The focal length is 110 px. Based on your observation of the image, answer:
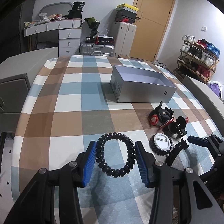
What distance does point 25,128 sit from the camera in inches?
6.50

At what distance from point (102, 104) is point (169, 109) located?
190mm

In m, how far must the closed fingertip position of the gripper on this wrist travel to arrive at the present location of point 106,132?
0.074

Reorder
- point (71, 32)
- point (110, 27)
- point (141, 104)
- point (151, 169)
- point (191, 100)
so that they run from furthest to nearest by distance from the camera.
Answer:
1. point (110, 27)
2. point (71, 32)
3. point (191, 100)
4. point (141, 104)
5. point (151, 169)

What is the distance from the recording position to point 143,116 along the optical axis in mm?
249

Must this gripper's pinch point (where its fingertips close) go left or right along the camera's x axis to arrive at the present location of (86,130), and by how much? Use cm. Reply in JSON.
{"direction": "left", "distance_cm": 5.3}

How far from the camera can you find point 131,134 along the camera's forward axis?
0.679 feet

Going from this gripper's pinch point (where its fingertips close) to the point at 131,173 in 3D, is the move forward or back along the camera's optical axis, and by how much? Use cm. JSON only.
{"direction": "forward", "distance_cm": 2.3}

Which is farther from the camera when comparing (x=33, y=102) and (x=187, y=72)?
(x=187, y=72)

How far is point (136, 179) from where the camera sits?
0.144 meters

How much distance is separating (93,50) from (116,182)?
1.483 m

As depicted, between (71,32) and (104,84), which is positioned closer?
(104,84)

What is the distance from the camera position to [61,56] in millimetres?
1388

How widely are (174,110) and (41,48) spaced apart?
198.4 centimetres

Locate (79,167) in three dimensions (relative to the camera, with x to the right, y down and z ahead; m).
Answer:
(-0.026, 0.043, 0.072)

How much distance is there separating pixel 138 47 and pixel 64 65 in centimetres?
216.3

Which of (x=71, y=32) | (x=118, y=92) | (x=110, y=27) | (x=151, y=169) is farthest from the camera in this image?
(x=110, y=27)

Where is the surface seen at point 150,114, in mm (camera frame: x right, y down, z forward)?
(96, 4, 254)

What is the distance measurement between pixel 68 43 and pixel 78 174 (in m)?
1.743

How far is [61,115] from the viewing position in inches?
8.24

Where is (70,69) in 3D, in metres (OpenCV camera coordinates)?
(-0.160, -0.162, 0.361)

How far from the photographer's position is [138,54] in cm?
213.4

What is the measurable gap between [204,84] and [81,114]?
2.882 feet

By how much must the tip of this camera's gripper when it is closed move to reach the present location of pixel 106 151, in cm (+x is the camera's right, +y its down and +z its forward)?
(-1.4, 2.6, 4.4)

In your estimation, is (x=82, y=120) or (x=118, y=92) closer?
(x=82, y=120)

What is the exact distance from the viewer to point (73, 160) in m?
0.151

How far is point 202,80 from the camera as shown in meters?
1.030
